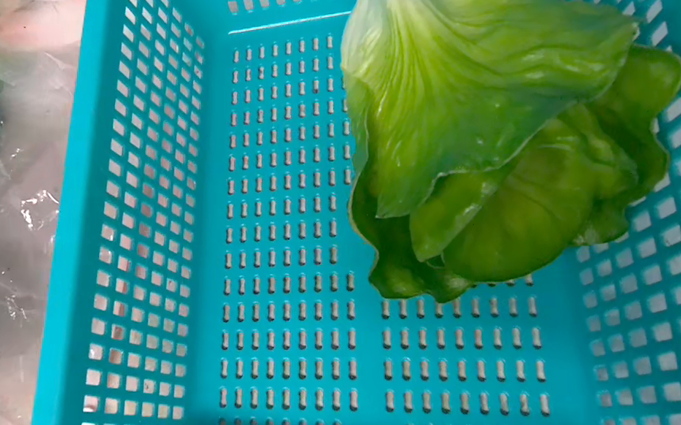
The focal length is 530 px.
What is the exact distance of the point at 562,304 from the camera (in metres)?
0.291

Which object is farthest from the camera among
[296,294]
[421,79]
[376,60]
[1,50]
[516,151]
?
[1,50]

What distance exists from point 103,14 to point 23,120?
16.3cm

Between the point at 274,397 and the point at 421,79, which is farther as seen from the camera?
the point at 274,397

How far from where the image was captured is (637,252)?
25.0 centimetres

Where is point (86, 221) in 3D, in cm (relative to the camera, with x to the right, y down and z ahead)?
(-11.4, 0.4, 22.4)

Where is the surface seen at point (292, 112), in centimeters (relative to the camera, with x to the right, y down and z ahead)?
(-3.3, -5.7, 34.4)

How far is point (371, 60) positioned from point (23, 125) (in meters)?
0.265

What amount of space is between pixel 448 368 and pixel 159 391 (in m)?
0.149

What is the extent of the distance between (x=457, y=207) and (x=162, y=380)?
16.4 cm

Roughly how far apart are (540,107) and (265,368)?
0.177m

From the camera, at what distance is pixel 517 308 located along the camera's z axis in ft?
0.967

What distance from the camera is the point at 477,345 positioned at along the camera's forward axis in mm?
291

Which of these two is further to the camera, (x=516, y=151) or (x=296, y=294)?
(x=296, y=294)

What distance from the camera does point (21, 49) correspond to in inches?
15.26

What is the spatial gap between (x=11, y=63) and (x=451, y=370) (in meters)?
0.377

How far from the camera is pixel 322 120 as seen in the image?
34.1 centimetres

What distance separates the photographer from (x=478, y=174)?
21.6 cm

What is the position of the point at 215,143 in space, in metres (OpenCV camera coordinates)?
(-0.081, -0.041, 0.338)

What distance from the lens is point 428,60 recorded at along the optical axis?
239 mm

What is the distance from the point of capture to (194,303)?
0.983 ft

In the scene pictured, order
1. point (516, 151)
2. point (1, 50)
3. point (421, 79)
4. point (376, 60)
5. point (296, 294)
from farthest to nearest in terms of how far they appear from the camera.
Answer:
point (1, 50)
point (296, 294)
point (376, 60)
point (421, 79)
point (516, 151)

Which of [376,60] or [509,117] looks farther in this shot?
[376,60]
